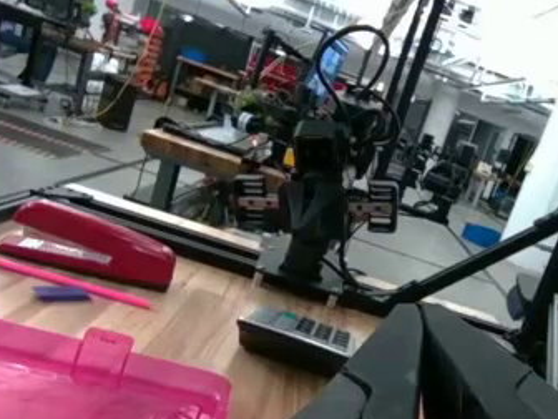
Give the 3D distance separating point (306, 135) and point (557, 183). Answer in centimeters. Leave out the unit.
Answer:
462
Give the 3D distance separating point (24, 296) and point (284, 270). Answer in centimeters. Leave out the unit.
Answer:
32
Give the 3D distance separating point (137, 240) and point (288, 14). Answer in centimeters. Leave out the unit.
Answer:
502
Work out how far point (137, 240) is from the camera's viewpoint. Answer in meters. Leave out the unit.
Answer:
0.65
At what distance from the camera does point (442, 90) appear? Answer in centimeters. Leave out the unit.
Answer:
520
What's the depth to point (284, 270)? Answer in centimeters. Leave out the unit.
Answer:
76
